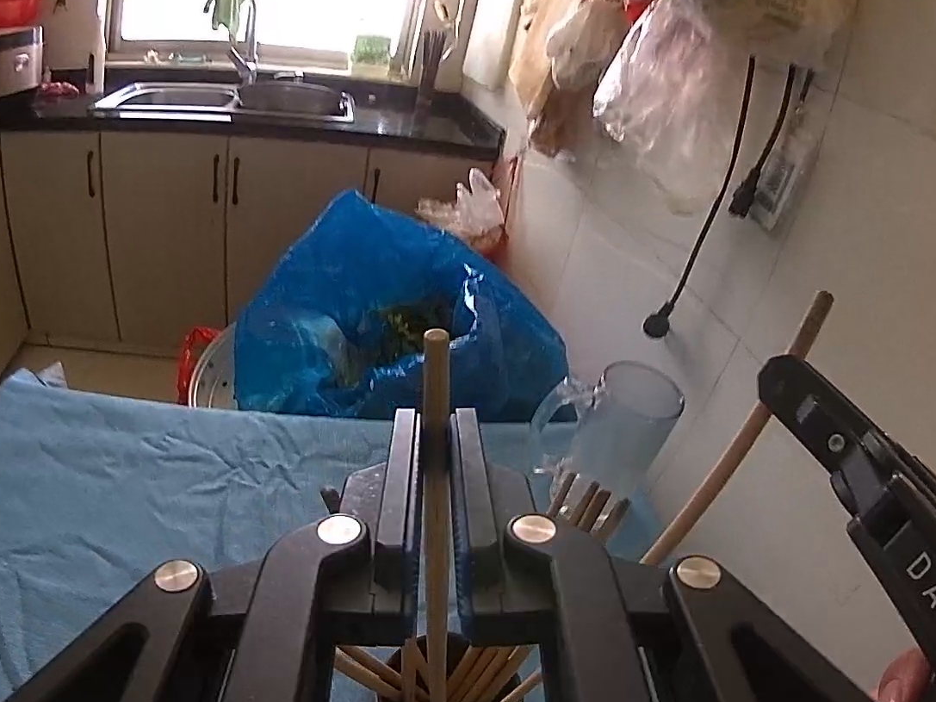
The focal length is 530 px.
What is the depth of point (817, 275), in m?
0.429
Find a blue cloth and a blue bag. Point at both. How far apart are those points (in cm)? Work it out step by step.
Blue cloth: at (65, 495), depth ≈ 35.3 cm
Blue bag: at (314, 332), depth ≈ 72.5 cm
Offset across the image ≈ 19.6 cm
Depth offset = 72.5 - 35.3 = 37.2 cm
Straight-line distance = √(offset across the image² + depth offset²) = √(19.6² + 37.2²) = 42.0 cm
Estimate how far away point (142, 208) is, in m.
1.263
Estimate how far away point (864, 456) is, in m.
0.099
